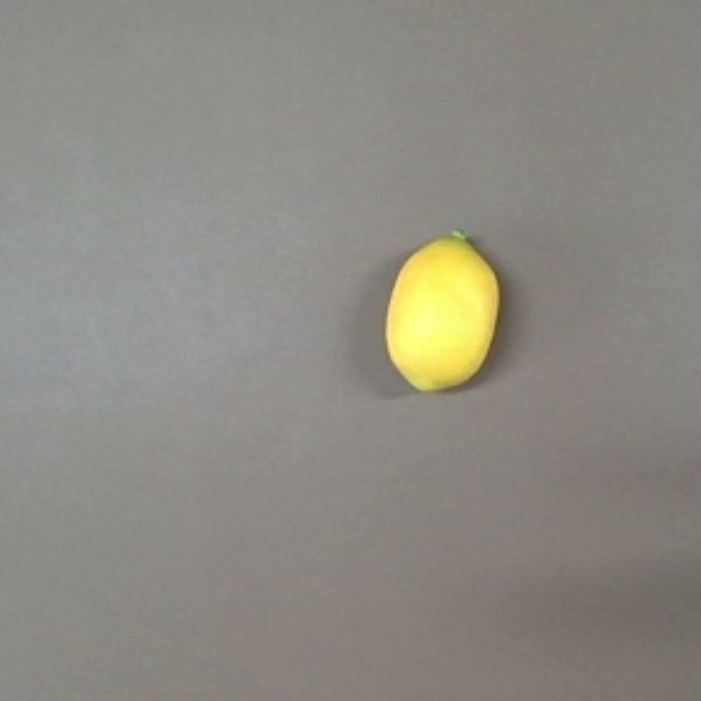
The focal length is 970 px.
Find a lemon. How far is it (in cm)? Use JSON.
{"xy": [446, 287], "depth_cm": 52.4}
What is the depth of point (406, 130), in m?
0.579
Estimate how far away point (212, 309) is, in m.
0.592
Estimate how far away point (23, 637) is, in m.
0.616
